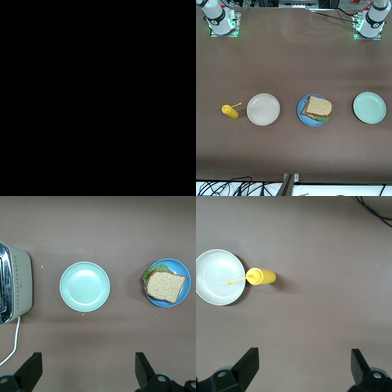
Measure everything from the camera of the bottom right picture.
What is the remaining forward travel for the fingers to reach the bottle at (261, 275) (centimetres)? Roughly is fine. 29 cm
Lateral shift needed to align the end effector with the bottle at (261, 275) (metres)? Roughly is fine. 0.14 m to the left
